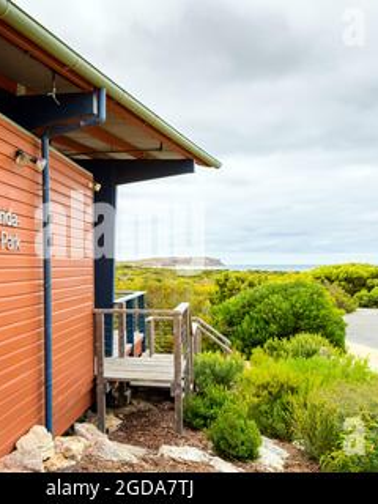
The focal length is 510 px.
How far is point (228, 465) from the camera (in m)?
5.09
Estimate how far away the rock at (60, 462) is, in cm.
474.2
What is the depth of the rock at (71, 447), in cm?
514.1
